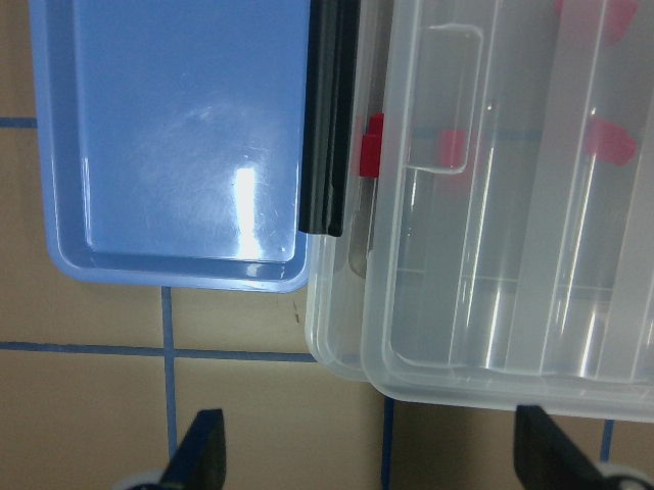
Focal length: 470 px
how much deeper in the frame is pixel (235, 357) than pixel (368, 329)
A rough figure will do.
0.19 m
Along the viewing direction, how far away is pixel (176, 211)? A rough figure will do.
0.48 m
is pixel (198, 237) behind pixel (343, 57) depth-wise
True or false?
true
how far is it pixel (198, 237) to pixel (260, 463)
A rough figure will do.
0.27 m
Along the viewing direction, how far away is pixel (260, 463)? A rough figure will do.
0.54 m
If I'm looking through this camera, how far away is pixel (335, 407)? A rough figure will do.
0.52 m
